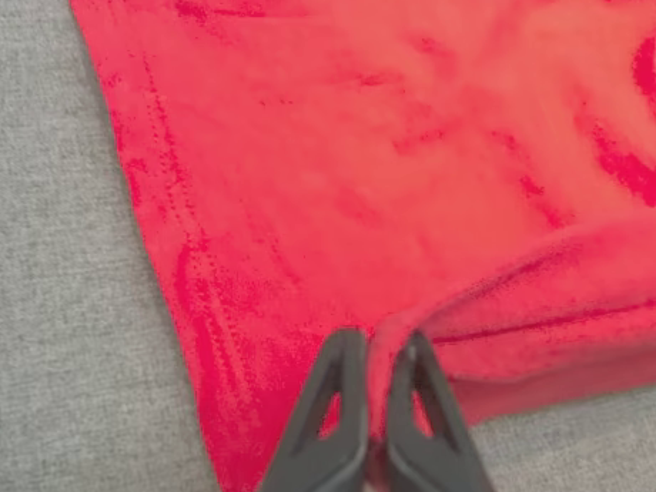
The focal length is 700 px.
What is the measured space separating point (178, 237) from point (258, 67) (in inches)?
2.76

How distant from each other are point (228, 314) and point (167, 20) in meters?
0.10

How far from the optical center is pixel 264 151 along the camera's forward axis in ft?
0.71

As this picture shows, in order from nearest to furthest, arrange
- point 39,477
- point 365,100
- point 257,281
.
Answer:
point 39,477, point 257,281, point 365,100

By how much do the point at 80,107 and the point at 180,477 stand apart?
10.9 centimetres

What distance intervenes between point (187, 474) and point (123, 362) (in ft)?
0.11

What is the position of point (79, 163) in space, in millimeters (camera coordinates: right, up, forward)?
(-68, 22, 197)

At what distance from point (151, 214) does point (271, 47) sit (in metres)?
0.08

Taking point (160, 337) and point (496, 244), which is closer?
point (160, 337)

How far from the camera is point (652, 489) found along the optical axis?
0.20 metres

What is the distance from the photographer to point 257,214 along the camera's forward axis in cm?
20.5

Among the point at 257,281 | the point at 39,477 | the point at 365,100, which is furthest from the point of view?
the point at 365,100

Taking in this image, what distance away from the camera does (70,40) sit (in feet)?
0.71

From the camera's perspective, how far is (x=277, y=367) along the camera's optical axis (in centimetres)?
18.0

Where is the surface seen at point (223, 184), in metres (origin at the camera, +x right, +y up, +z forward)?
(-0.030, 0.017, 0.206)

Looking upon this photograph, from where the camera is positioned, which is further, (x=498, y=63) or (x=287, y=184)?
(x=498, y=63)

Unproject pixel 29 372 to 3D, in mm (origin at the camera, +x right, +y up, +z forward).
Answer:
(-72, -31, 168)

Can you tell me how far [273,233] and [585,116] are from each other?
0.434ft

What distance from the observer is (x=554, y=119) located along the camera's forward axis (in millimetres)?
254

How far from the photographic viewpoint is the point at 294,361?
0.18 m

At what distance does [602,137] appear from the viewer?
256 millimetres

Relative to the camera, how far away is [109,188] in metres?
0.20
